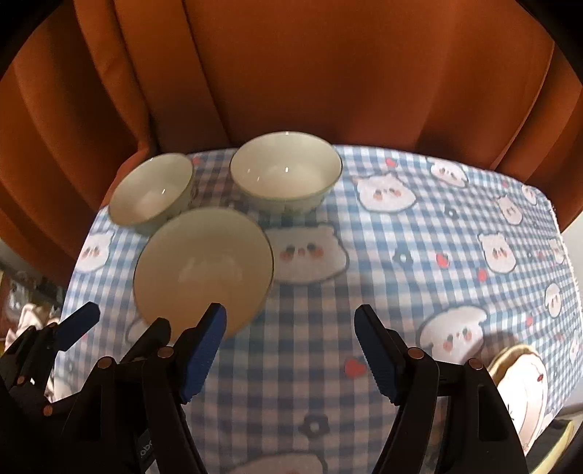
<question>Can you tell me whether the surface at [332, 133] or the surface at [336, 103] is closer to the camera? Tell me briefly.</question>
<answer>The surface at [336, 103], by the look of it.</answer>
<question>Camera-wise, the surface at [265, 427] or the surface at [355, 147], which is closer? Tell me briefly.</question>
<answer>The nearer one is the surface at [265, 427].</answer>
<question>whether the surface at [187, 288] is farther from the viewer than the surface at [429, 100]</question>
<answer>No.</answer>
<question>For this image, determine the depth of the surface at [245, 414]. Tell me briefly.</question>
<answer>Close to 16.8 cm.</answer>
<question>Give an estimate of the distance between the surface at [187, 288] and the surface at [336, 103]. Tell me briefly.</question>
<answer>I'd say 32.7 cm.</answer>
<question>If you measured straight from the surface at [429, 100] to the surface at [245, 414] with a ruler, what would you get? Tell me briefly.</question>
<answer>It's about 49.5 cm.</answer>
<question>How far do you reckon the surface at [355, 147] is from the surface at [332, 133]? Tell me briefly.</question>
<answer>4.7 cm</answer>
